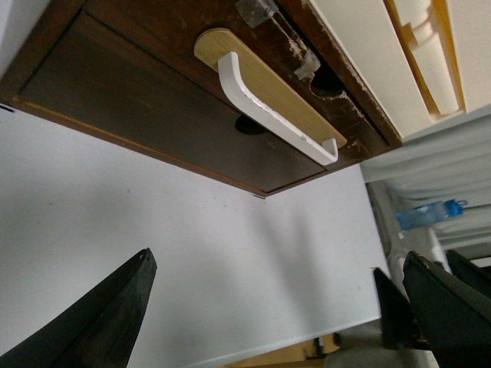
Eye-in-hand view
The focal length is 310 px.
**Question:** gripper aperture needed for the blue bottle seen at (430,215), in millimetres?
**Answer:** 62

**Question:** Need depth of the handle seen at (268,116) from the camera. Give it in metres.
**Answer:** 0.221

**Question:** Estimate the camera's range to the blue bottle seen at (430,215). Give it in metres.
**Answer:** 0.929

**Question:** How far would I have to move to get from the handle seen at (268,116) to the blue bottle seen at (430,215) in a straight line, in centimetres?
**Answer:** 90.5

